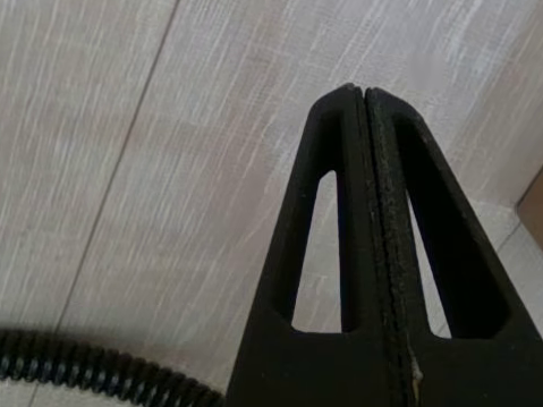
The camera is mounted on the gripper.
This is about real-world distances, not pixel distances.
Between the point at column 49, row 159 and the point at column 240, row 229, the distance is 8.4 cm.
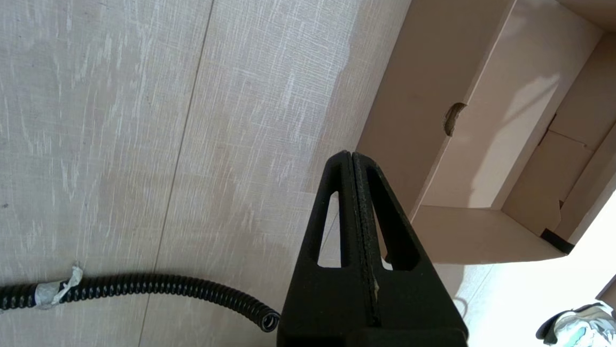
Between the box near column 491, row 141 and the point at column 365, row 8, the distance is 25.9 cm.
